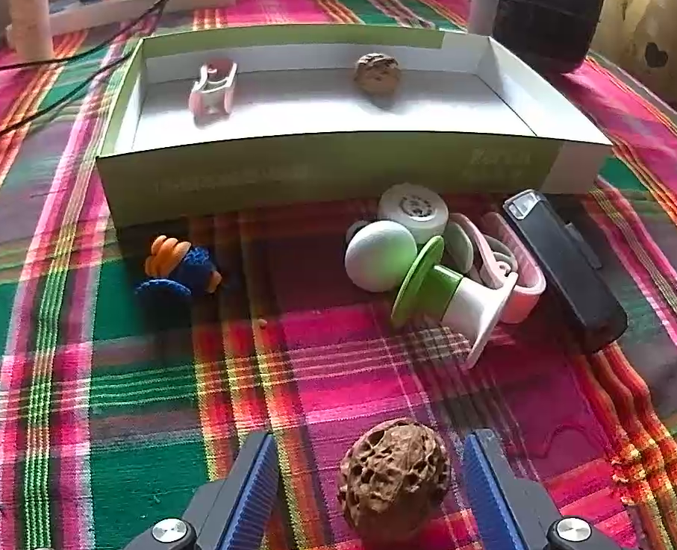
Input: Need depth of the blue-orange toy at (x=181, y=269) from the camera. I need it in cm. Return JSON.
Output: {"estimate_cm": 14.6}
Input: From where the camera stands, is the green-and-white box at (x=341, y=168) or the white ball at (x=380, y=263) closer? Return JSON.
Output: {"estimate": "white ball"}
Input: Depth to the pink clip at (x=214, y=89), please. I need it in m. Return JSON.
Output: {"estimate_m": 0.233}
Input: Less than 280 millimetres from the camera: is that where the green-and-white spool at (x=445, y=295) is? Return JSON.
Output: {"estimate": true}
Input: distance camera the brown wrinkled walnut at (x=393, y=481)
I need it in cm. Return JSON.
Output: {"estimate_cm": 9.5}
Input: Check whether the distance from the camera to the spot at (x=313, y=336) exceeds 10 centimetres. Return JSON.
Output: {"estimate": true}
